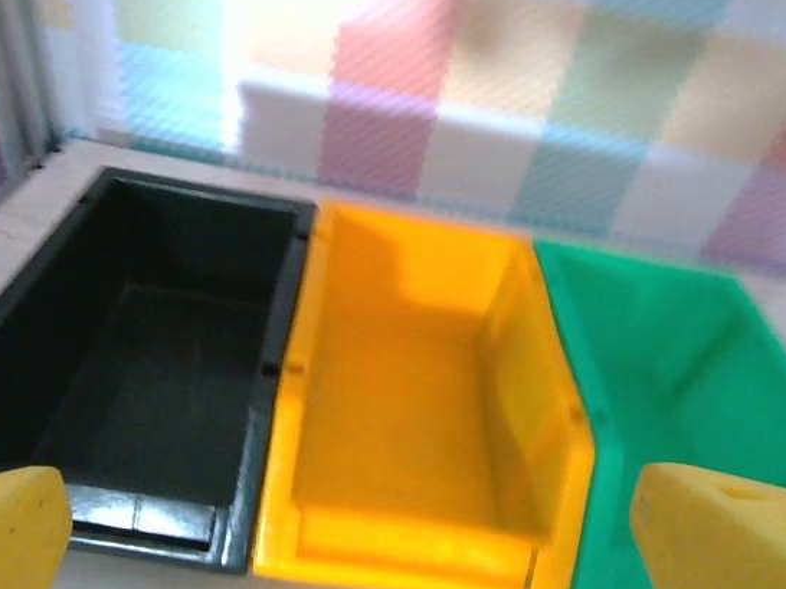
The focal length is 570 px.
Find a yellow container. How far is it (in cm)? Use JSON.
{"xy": [431, 464], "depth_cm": 28.5}
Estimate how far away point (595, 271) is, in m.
0.319
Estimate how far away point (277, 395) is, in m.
0.213
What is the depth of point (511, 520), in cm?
25.0
